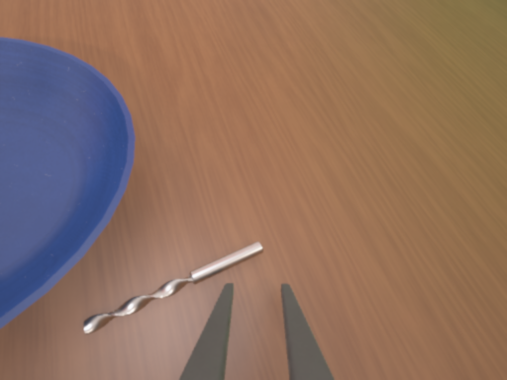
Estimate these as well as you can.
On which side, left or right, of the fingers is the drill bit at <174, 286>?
left

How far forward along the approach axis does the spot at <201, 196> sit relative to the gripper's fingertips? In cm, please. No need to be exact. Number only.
4

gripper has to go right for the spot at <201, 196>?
no

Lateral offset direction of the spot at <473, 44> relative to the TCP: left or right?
right

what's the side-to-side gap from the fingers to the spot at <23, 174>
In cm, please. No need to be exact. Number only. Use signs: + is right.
-12

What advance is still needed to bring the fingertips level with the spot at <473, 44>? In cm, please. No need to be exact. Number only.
24

